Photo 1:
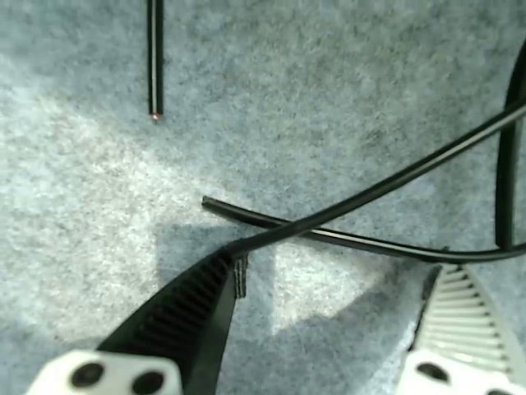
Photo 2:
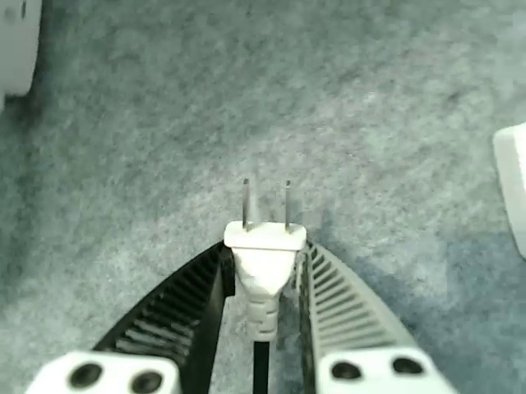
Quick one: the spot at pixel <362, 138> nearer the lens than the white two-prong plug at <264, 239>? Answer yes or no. no
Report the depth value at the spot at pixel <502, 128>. 13.5 cm
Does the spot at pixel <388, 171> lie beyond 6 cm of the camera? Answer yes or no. yes
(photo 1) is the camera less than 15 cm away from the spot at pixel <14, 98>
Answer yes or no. yes
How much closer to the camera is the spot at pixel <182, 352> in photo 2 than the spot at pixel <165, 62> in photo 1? 3.4 cm
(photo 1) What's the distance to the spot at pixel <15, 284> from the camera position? 12.3 cm
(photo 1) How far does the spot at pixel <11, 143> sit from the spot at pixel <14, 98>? 1.3 cm
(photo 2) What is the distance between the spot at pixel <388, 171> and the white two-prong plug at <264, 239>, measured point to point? 5.6 cm
